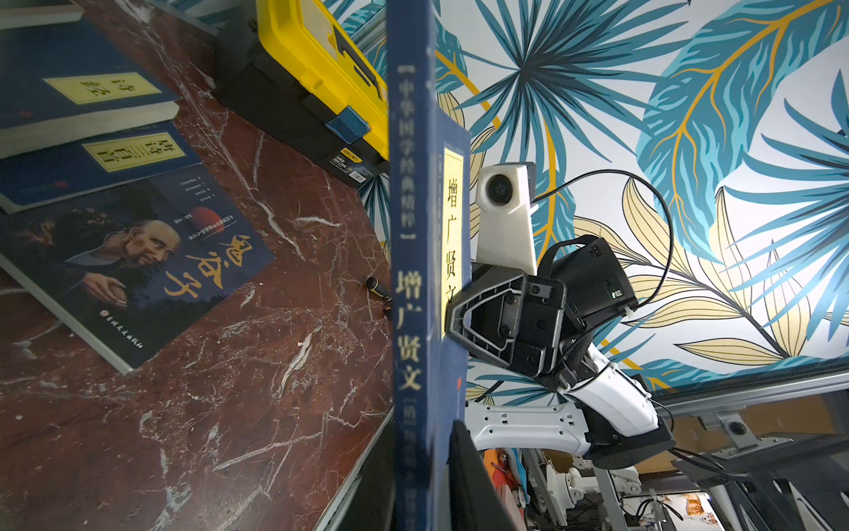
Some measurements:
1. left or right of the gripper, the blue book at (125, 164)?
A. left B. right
A. left
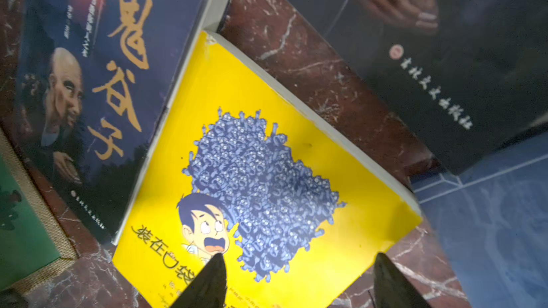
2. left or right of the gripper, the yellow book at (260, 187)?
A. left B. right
A. left
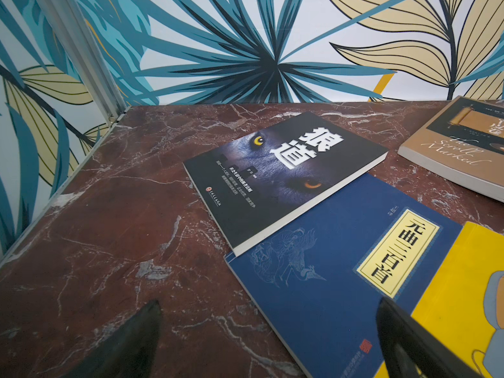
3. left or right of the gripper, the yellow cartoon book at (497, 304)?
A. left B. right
B. right
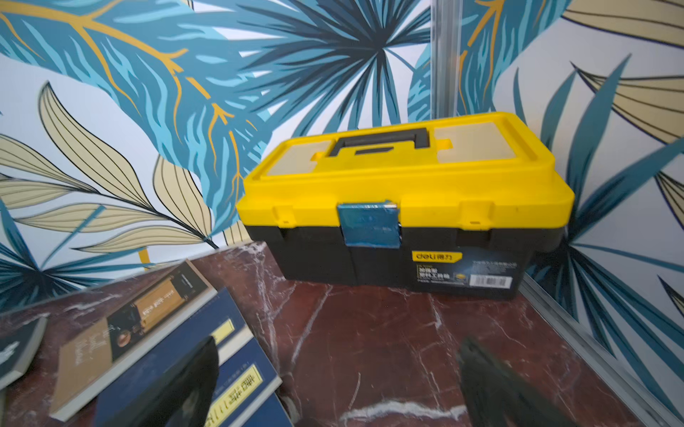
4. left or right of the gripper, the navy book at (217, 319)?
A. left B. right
A. left
